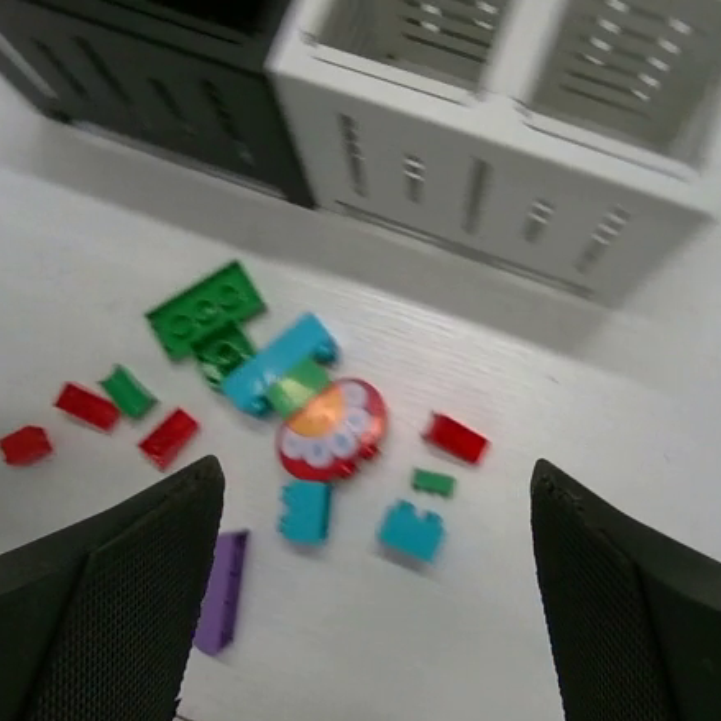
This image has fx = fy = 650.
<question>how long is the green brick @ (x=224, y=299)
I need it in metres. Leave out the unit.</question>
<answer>0.063</answer>
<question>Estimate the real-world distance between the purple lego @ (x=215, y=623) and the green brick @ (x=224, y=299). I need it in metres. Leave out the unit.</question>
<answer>0.180</answer>
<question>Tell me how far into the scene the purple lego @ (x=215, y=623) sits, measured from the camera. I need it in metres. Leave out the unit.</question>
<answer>0.330</answer>
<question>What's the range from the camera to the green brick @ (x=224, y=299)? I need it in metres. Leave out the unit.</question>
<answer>0.376</answer>
